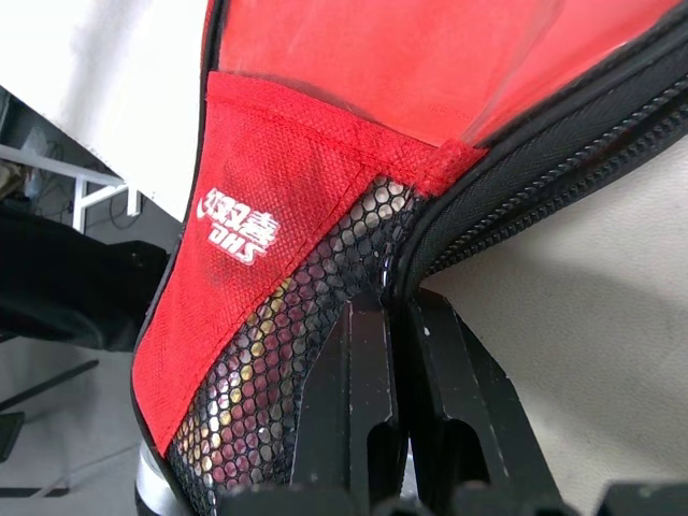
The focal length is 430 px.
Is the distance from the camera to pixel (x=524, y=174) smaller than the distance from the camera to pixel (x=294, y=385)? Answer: yes
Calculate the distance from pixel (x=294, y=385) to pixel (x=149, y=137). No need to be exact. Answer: It's about 7 inches.
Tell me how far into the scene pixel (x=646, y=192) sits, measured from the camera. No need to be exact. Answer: It's 4 inches away.
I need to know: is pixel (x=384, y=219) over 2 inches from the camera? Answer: yes
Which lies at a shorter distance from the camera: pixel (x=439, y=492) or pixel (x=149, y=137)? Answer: pixel (x=439, y=492)
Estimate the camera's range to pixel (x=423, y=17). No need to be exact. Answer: 4 inches.
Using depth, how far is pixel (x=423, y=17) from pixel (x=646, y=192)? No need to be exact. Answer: The distance is about 3 inches.
